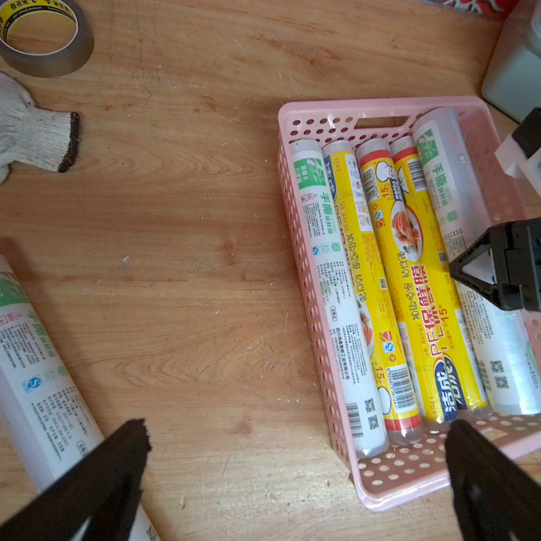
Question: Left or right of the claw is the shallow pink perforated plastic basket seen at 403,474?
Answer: right

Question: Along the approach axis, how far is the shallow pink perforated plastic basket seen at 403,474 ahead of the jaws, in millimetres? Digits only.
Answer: 86

